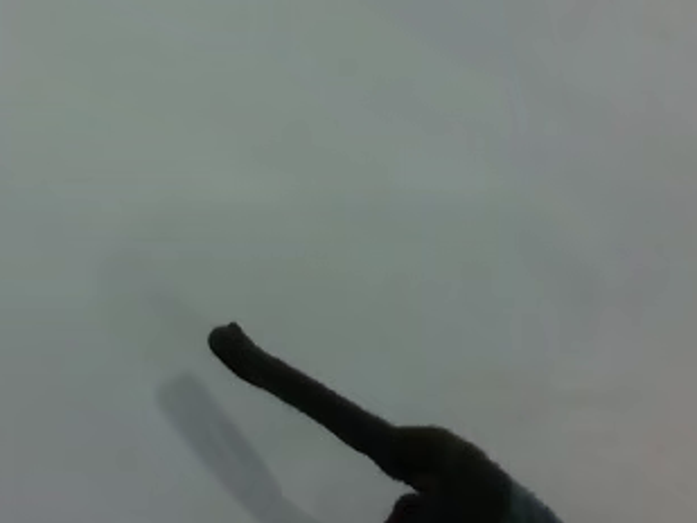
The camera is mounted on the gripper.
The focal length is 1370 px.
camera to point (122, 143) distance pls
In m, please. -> 0.295 m
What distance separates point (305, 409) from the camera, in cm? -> 25.7 cm
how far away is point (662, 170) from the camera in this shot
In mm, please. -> 328 mm
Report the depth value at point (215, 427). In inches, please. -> 10.0 in
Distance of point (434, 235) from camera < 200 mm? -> No
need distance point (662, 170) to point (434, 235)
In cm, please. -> 6.3 cm
